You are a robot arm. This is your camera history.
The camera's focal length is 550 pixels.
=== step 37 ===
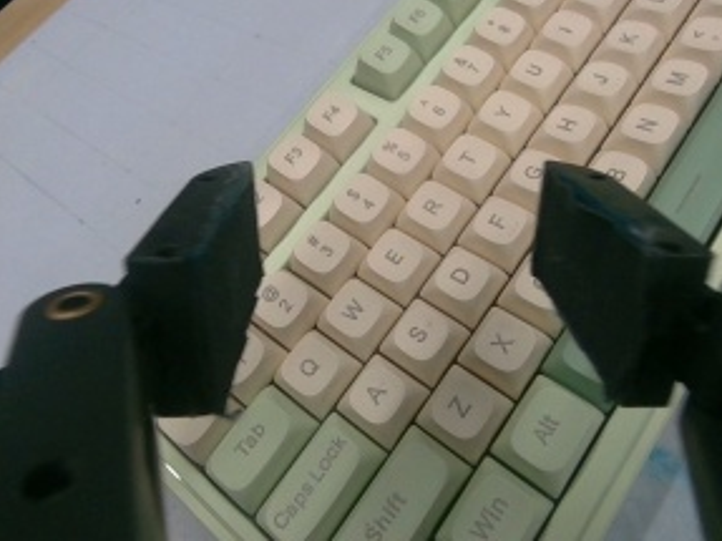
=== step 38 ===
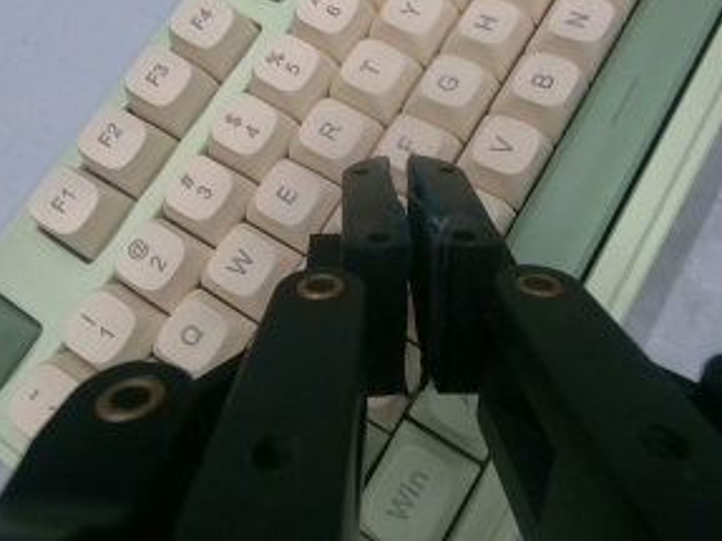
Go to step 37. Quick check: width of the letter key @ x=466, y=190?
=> 0.017 meters
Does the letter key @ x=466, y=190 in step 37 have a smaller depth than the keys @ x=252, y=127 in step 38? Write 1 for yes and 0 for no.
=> 0
